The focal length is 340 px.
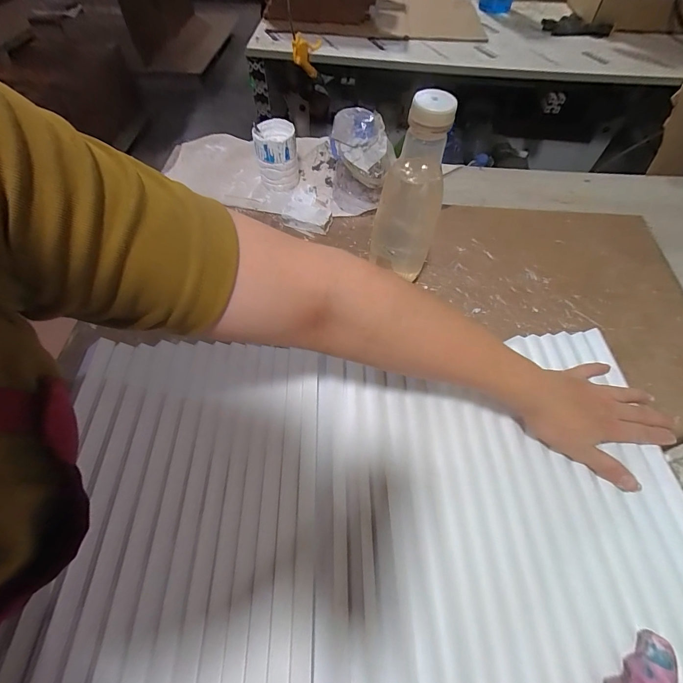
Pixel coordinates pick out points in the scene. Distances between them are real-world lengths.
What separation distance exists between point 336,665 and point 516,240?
1.863 feet

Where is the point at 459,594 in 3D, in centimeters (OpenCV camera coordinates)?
(9.5, 20.4, 27.5)

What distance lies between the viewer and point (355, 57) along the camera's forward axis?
1007mm

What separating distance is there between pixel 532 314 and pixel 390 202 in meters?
0.257

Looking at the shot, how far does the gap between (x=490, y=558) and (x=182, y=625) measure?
0.253 m

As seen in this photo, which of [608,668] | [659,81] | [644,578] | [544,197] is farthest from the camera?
[659,81]

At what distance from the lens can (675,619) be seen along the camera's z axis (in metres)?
0.279

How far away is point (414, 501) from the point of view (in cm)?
31.4

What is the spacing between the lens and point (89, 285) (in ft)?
0.546

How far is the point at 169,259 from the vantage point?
17.6 cm

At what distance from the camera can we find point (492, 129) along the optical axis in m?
1.394

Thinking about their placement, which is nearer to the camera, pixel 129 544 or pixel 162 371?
pixel 129 544

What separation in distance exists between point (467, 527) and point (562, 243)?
0.467m

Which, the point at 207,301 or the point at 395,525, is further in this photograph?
the point at 395,525

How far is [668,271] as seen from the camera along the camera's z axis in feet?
1.721

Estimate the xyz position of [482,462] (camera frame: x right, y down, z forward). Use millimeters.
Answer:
(135, 116, 327)

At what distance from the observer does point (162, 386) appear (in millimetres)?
366

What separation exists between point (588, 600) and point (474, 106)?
160.3 cm

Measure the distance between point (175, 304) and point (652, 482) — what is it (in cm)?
44.5

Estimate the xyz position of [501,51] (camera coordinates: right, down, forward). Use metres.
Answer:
(0.473, -0.854, 1.006)

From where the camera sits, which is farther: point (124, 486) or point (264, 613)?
point (124, 486)

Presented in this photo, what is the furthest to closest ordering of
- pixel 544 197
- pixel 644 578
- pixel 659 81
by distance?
pixel 659 81
pixel 544 197
pixel 644 578

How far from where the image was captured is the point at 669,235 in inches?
22.32
